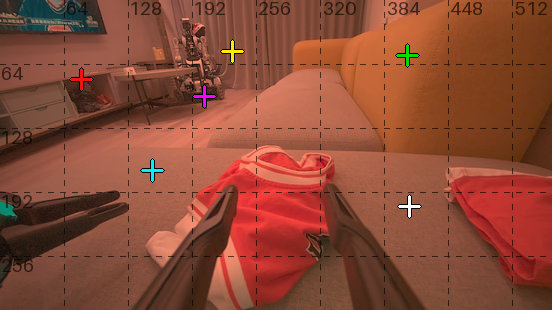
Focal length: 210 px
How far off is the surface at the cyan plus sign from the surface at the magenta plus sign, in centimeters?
About 250.7 cm.
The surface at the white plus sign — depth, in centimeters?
About 27.3 cm.
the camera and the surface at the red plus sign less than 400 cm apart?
Yep.
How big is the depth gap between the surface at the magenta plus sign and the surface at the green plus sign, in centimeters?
About 217.4 cm.
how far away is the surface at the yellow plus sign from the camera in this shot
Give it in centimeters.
About 356.4 cm.
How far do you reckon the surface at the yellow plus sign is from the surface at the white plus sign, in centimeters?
About 386.1 cm.
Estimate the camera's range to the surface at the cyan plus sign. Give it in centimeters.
About 40.1 cm.
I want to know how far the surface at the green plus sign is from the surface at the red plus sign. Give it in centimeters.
About 279.5 cm.
